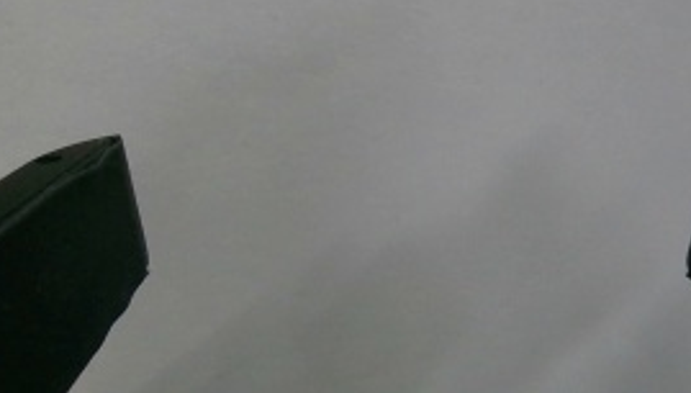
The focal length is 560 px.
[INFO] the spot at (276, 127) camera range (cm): 16
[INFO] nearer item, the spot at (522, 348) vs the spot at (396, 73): spot at (522, 348)
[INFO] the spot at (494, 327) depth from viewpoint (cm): 13
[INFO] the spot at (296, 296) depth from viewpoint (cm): 14
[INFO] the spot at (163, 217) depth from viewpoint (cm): 15
